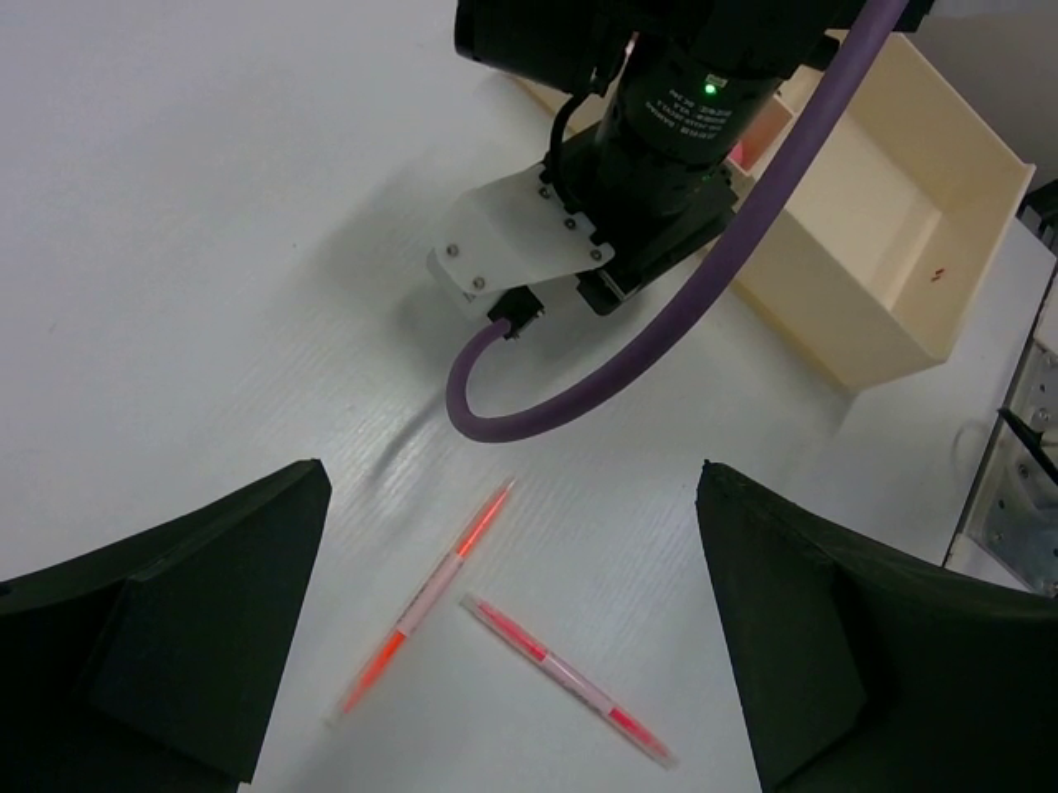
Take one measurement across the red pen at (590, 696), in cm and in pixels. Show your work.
True size ≈ 15.5 cm
Edge pixels: (464, 595), (675, 763)
Size in pixels = √((675 - 464)² + (763 - 595)²) = 270 px
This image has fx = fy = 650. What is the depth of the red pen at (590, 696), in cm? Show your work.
Depth = focal length × true size / size in pixels = 650 × 15.5 / 270 = 37.3 cm
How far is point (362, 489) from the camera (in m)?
0.345
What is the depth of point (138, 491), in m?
0.311
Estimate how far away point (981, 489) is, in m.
0.487
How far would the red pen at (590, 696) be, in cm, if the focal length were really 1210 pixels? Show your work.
Depth = focal length × true size / size in pixels = 1210 × 15.5 / 270 = 69.5 cm
